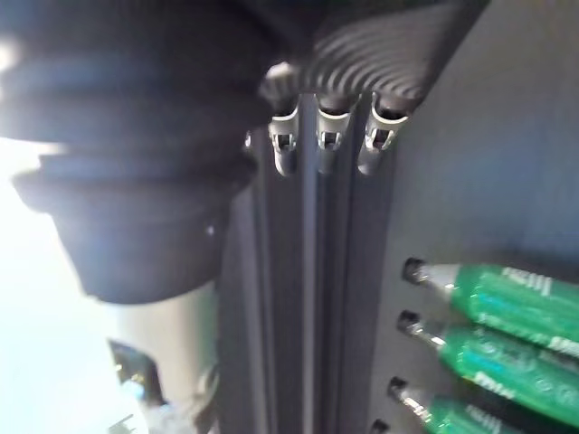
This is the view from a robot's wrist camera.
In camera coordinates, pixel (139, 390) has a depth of 68 millimeters.
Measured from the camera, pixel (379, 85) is 72 millimeters away.
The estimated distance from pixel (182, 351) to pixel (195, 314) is 10 millimeters.
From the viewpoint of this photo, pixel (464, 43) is 284 millimeters away.
